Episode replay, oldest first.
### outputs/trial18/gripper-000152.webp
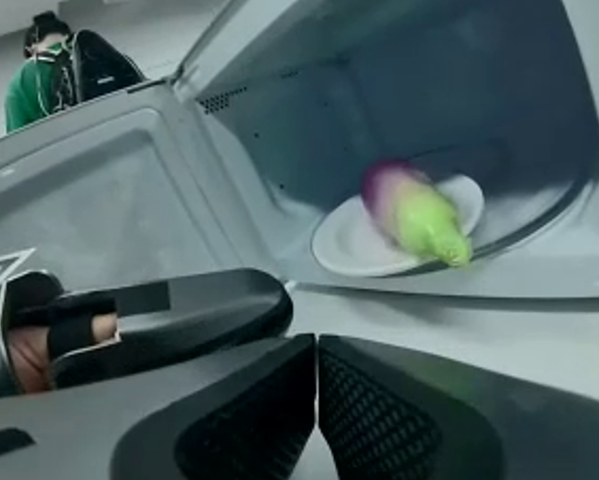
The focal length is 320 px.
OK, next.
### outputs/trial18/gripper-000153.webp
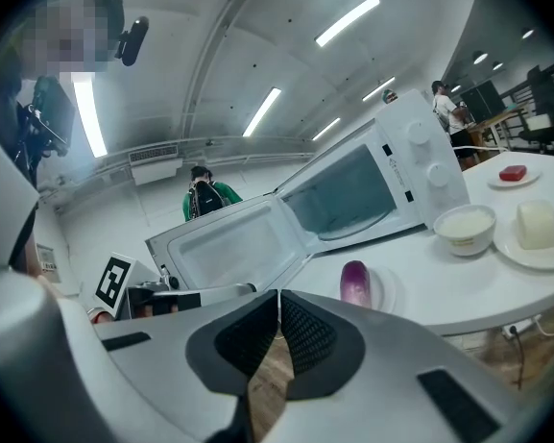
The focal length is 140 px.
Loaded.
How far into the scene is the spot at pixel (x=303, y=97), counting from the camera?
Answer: 136.7 inches
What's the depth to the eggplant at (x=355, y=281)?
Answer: 7.1 inches
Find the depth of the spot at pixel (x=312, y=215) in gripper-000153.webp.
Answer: 22.1 inches
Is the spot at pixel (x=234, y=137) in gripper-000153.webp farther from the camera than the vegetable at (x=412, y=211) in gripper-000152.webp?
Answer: yes
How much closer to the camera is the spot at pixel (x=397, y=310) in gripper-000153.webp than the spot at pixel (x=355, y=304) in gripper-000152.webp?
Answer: 5.6 inches
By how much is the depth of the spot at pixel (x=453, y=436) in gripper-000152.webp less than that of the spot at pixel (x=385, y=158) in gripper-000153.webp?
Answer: 7.1 inches
